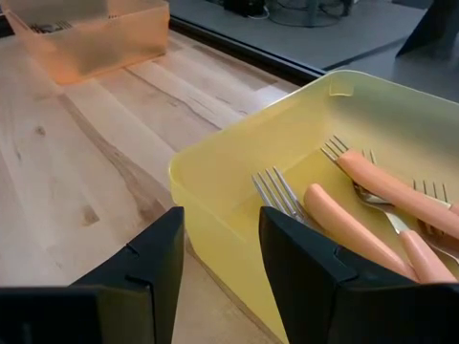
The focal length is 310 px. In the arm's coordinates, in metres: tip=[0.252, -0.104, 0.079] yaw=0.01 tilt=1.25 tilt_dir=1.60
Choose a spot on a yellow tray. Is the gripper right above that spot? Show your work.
Yellow tray: pixel (435, 139)
Where the gripper would land: (229, 336)
Gap right in the picture ≈ 0.156 m
Gap up in the picture ≈ 0.113 m
Picture right, in the arm's axes = (cos(yaw), sin(yaw)) = (cos(0.01), sin(0.01)) = (1.000, 0.010)
Picture up, in the arm's axes = (-sin(yaw), cos(yaw)) = (-0.010, 1.000)
Move = gap right × picture right + gap up × picture up = 0.156 × (1.000, 0.010) + 0.113 × (-0.010, 1.000) = (0.155, 0.115) m
Target = tip + move = (0.252, -0.104) + (0.155, 0.115) = (0.407, 0.011) m
Distance to move = √(0.155² + 0.115²) = 0.193 m
Lined up (within 0.02 m)? 0.193 ≥ 0.02, so no
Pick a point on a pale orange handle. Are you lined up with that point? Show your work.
Pale orange handle: pixel (336, 220)
Where the gripper would land: (229, 336)
Gap right in the picture ≈ 0.073 m
Gap up in the picture ≈ 0.063 m
Picture right, in the arm's axes = (cos(yaw), sin(yaw)) = (cos(0.01), sin(0.01)) = (1.000, 0.010)
Picture up, in the arm's axes = (-sin(yaw), cos(yaw)) = (-0.010, 1.000)
Move = gap right × picture right + gap up × picture up = 0.073 × (1.000, 0.010) + 0.063 × (-0.010, 1.000) = (0.072, 0.064) m
Target = tip + move = (0.252, -0.104) + (0.072, 0.064) = (0.324, -0.040) m
Distance to move = √(0.072² + 0.064²) = 0.096 m
Lined up (within 0.02 m)? 0.096 ≥ 0.02, so no
